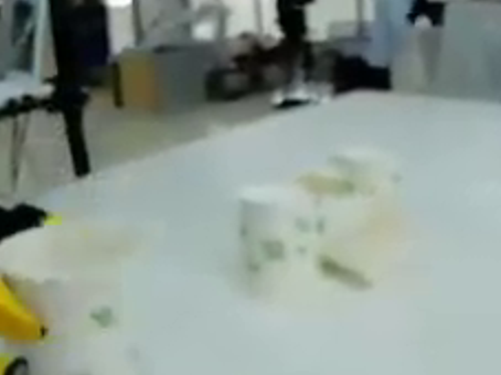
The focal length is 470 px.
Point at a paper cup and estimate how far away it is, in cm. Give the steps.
Location: (279, 215)
Endpoints: (241, 240), (318, 240)
Size in pixels = 318 − 241 = 77 px
True size ≈ 5.9 cm
Distance = focal length × true size ÷ size in pixels = 470 × 5.9 ÷ 77 = 36.0 cm
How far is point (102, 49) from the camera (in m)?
5.236
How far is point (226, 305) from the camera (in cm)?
35.2
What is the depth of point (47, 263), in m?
0.193
